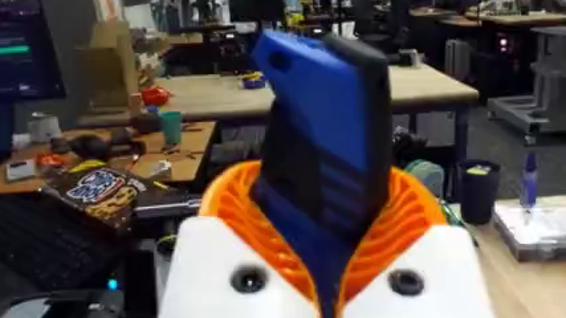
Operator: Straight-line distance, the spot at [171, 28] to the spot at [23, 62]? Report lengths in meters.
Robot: Around 3.01 m, point to point.
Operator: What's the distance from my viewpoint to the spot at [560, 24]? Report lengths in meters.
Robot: Maybe 3.64 m.
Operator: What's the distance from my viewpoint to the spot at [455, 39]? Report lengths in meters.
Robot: 4.78 m or so.
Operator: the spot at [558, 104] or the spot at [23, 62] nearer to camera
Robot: The spot at [23, 62] is in front.
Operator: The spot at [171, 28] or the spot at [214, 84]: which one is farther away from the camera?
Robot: It's the spot at [171, 28].
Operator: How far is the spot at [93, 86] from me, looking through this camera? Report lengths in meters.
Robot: It's about 2.19 m away.
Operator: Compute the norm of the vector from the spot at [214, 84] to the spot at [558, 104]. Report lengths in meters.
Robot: That's roughly 2.62 m.
